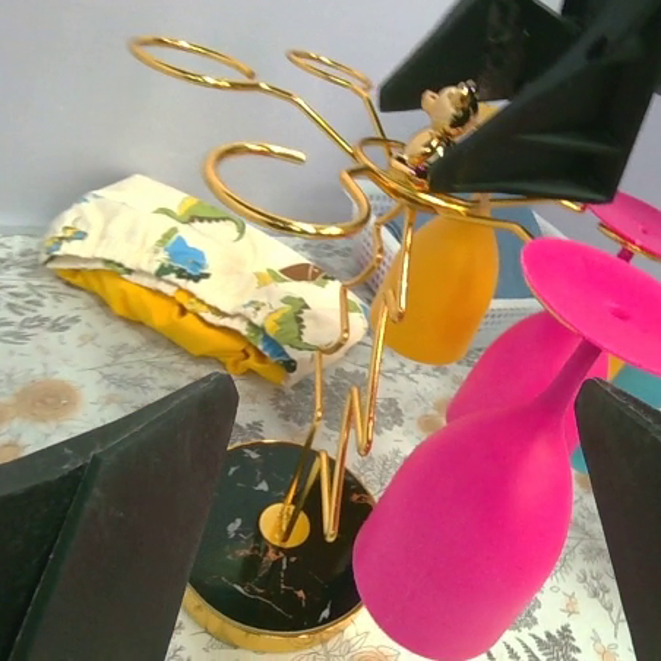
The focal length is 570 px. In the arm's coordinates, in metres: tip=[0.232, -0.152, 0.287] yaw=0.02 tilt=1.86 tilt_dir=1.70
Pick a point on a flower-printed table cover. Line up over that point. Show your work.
Flower-printed table cover: at (44, 367)
Going straight down, the gripper lands: below the picture
Offset right in the picture ≈ -0.204 m
Offset up in the picture ≈ 0.246 m
Picture right, in the arm's axes = (cos(yaw), sin(yaw)) = (cos(0.02), sin(0.02)) = (1.000, 0.020)
Picture up, in the arm's axes = (-sin(yaw), cos(yaw)) = (-0.020, 1.000)
Move = offset right · picture right + offset up · picture up = -0.204 · (1.000, 0.020) + 0.246 · (-0.020, 1.000) = (-0.209, 0.242) m
Target = tip + move = (0.232, -0.152) + (-0.209, 0.242) = (0.023, 0.090) m
Distance to move = √((-0.209)² + 0.242²) = 0.320 m
Already lined up (within 0.02 m)? 0.320 ≥ 0.02, so no
